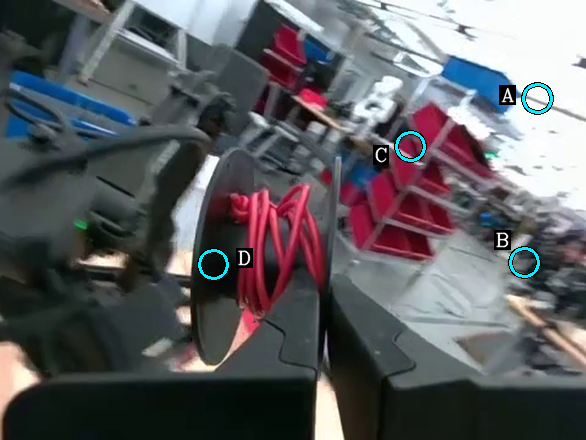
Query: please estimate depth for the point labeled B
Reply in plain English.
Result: Somewhere near 4.80 metres.
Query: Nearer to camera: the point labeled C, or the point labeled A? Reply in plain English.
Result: The point labeled C is the nearer one.
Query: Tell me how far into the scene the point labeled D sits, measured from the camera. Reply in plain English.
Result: I'd estimate 0.12 metres.
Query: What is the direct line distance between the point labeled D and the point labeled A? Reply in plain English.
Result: About 4.80 metres apart.
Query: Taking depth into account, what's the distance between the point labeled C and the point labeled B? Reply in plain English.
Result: My estimate is 2.60 metres.
